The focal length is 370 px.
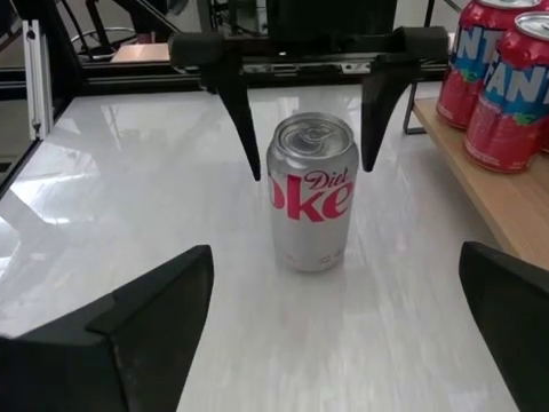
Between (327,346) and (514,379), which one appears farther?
(327,346)

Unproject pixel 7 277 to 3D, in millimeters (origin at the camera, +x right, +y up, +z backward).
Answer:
(-233, -62, -338)

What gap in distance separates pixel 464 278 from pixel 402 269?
21.9cm

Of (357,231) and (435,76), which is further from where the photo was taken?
(435,76)

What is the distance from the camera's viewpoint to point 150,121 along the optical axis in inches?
20.11

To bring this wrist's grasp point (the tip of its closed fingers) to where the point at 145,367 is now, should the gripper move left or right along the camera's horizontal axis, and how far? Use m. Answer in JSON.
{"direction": "left", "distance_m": 0.042}

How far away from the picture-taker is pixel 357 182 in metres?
0.397

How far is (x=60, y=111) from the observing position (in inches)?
21.30

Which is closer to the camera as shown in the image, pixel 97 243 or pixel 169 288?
pixel 169 288

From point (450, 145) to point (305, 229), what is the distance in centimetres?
18.7

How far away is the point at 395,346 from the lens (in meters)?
0.267

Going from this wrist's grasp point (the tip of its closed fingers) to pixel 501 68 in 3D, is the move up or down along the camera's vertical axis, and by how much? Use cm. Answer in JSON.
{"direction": "up", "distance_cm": 12.5}

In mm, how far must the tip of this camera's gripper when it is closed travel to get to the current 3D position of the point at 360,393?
180

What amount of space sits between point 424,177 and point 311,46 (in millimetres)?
226

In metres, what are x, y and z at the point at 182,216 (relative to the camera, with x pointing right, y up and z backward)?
(-0.091, -0.011, -0.378)

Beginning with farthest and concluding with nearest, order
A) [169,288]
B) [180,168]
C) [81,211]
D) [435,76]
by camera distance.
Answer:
[435,76]
[180,168]
[81,211]
[169,288]

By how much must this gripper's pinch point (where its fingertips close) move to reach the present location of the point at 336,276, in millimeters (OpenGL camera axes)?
(35, -42, -206)

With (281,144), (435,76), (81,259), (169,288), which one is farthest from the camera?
(435,76)

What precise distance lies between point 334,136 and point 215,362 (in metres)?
0.181

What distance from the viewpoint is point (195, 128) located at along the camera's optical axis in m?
0.491

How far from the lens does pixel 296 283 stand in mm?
313

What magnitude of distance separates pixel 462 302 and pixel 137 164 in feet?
1.214

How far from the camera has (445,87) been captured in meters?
0.368

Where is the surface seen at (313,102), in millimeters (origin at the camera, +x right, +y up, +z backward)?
(57, 147, -521)

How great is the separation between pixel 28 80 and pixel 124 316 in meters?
0.551

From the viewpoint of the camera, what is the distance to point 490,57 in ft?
1.013

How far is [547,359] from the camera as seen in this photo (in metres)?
0.072
